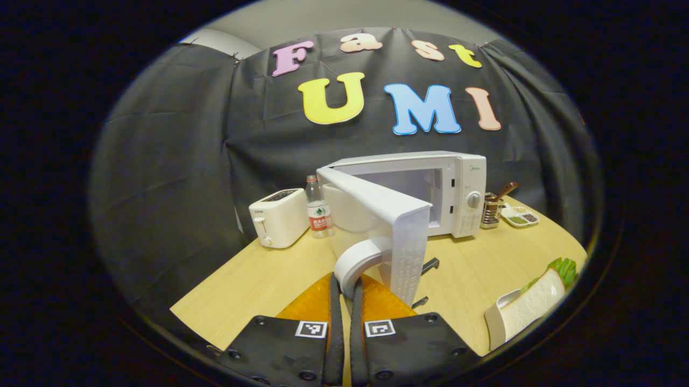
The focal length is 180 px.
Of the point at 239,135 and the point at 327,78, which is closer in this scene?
the point at 327,78

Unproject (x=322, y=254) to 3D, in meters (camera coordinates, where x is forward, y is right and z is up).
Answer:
(0.492, -0.066, -0.198)

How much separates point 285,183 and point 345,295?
0.802 meters

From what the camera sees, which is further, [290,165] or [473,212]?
[290,165]

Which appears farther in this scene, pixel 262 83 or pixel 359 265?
pixel 262 83

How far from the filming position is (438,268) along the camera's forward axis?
33.9 centimetres

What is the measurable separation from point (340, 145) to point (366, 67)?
0.533 m

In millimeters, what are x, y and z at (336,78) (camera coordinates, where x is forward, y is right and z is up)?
(687, -40, 692)

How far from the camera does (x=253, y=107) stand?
760mm

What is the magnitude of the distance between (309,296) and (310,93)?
36.70 inches

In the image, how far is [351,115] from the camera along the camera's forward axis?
0.720 m

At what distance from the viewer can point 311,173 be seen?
32.04 inches

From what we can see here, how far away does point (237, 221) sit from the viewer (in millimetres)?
916

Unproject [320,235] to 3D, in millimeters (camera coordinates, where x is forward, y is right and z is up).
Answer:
(595, -87, -154)

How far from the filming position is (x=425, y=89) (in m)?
0.642

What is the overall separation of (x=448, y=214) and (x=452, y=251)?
0.122m

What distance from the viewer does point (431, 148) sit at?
0.721m

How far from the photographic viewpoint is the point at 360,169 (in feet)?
1.385

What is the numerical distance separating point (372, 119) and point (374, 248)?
76.0cm

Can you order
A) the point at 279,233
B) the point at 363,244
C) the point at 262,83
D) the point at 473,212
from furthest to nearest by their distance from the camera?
the point at 262,83 > the point at 279,233 > the point at 473,212 > the point at 363,244

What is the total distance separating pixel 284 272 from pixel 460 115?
42.28 inches

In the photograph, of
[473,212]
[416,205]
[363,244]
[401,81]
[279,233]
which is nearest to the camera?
[416,205]

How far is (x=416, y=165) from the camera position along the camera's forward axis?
0.394 meters
